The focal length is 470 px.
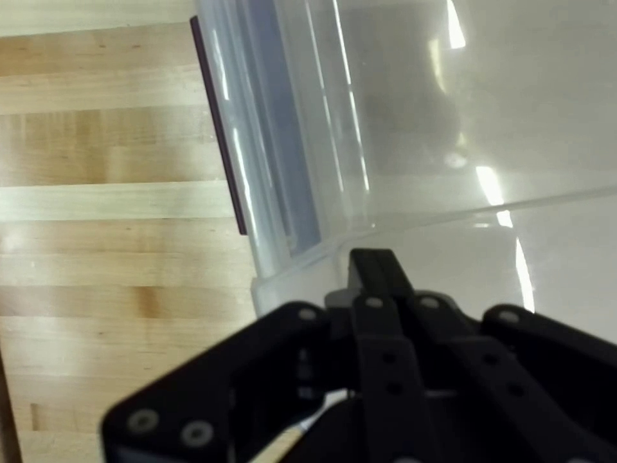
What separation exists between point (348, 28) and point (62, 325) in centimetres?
31.1

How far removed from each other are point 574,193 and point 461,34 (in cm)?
12.4

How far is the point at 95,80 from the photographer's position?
32.2cm

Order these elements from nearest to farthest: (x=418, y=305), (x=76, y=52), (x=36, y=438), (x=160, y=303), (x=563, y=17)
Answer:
(x=418, y=305) < (x=563, y=17) < (x=76, y=52) < (x=160, y=303) < (x=36, y=438)

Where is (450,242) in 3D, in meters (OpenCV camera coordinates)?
(0.096, 0.008, 0.325)

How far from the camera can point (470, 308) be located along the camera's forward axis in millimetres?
334

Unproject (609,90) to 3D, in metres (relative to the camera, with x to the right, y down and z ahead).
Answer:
(0.183, -0.085, 0.294)

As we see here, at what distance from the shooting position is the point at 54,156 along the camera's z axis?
338 millimetres

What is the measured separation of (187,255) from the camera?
1.140 feet

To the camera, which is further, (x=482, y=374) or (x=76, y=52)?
(x=76, y=52)

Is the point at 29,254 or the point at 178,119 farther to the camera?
the point at 29,254

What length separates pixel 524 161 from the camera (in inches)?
12.12

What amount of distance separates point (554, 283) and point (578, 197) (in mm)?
59

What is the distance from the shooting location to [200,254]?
34.6cm

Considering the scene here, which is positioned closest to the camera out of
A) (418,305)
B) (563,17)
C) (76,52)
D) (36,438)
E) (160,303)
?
(418,305)

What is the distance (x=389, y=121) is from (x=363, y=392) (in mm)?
250

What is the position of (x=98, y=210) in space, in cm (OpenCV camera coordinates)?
(-15.6, -1.6, 34.5)

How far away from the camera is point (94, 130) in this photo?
1.085 feet

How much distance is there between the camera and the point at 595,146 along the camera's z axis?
30.1 centimetres

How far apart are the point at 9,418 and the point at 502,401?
453mm

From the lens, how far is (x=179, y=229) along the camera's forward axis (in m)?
0.343

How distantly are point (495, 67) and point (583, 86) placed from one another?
0.054 metres

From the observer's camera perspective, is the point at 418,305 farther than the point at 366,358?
Yes
